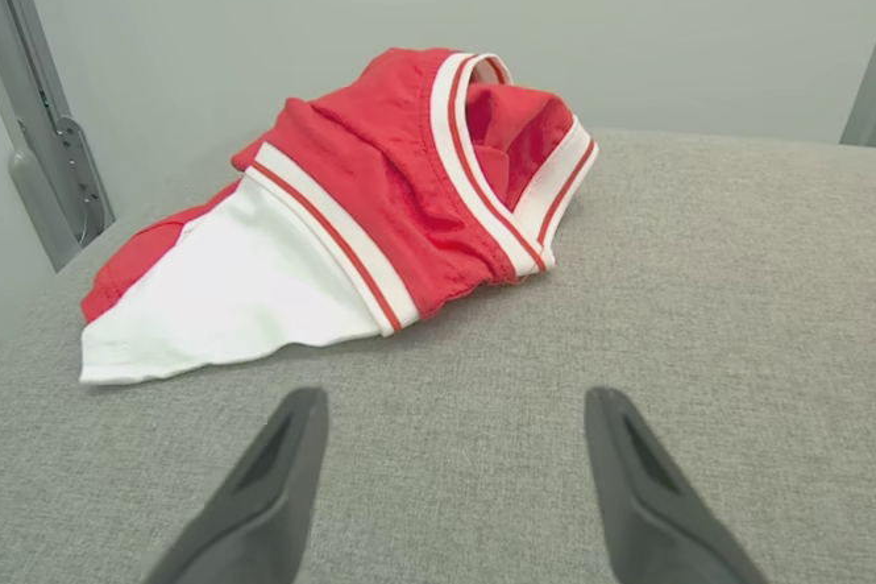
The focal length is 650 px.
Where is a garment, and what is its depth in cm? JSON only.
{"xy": [398, 199], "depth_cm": 27.8}
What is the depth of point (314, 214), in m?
0.28
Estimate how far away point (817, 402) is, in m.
0.24
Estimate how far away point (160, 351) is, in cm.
26.1
